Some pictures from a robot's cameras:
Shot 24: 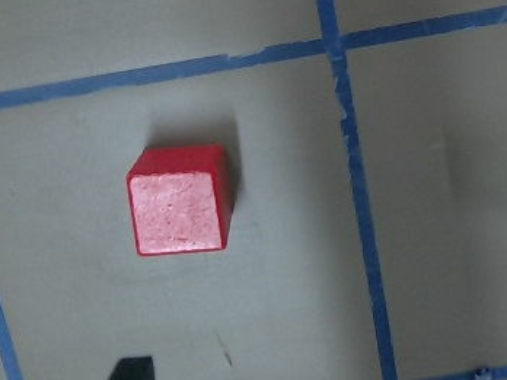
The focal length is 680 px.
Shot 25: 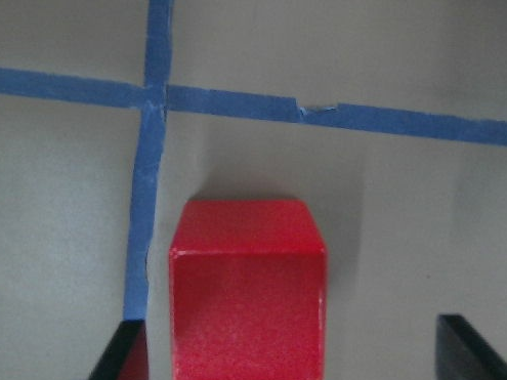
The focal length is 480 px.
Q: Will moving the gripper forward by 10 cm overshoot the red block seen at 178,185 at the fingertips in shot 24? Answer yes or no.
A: No.
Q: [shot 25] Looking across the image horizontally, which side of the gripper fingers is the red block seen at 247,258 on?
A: Left.
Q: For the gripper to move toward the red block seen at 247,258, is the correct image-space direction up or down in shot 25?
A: Up.
